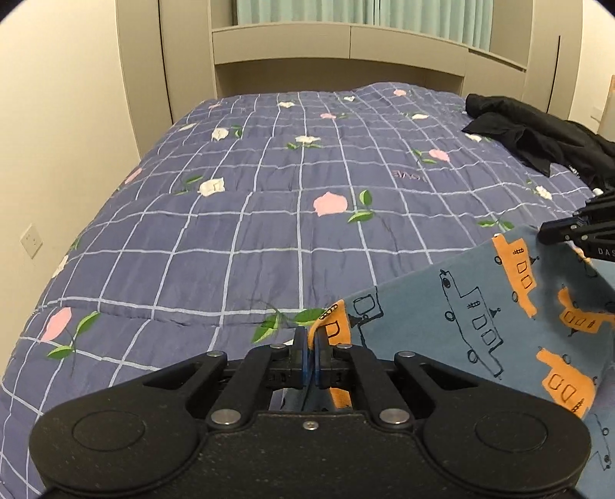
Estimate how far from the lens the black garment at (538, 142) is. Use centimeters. In this image, the depth of the black garment at (538, 142) is roughly 47.7 centimeters.
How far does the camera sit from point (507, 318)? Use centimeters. In this image, the depth of point (507, 318) is roughly 20.6 centimeters.
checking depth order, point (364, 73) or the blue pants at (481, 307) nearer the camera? Of point (364, 73) and the blue pants at (481, 307), nearest the camera position is the blue pants at (481, 307).
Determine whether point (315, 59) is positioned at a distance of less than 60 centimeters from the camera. no
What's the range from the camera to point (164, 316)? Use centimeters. Point (164, 316) appears at a camera distance of 22.2 centimeters.
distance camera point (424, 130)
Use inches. The distance between the lens and point (424, 130) is 22.6 inches.
